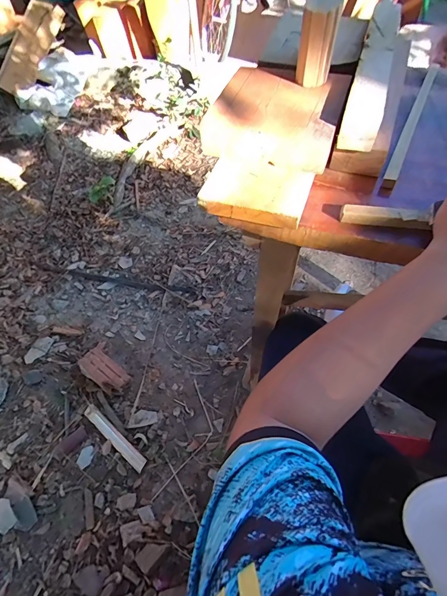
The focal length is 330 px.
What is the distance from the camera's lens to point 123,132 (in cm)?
213.8

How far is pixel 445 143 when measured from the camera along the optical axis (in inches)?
16.19

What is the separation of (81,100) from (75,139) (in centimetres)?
43.2

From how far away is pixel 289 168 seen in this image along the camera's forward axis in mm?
376

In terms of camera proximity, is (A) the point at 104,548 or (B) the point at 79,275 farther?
(B) the point at 79,275

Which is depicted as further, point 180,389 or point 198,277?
point 198,277

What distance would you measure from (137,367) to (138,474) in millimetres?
353

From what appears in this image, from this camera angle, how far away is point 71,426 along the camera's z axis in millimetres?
1099

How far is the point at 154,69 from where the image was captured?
2.30 metres

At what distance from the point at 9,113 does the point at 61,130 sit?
0.45 meters

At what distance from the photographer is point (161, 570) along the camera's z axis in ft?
2.90

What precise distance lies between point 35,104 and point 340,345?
2.75 metres

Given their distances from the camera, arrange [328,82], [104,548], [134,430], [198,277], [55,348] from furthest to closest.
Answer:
[198,277], [55,348], [134,430], [104,548], [328,82]

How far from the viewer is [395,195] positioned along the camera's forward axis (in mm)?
375

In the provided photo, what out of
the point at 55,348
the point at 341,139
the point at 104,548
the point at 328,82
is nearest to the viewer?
the point at 341,139

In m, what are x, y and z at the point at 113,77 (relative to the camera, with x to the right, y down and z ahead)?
(-0.796, -1.587, 2.392)

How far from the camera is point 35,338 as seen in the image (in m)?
1.29

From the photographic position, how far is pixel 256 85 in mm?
413

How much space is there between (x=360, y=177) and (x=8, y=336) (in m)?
1.39

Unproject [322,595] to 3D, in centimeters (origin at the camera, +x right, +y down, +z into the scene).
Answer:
(4.5, 13.7, 15.2)

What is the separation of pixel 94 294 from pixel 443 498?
4.385ft

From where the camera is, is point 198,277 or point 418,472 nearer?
point 418,472

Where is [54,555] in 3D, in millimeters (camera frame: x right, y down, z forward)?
(-470, 719, 925)
